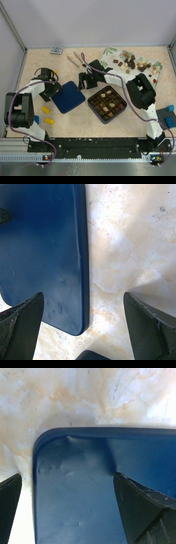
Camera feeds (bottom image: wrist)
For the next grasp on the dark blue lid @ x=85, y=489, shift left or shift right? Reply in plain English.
Relative to the end effector, the dark blue lid @ x=85, y=489 falls on the right.
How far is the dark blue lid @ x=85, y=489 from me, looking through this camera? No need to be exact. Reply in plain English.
From the viewpoint of this photo, the dark blue lid @ x=85, y=489 is 6 inches away.
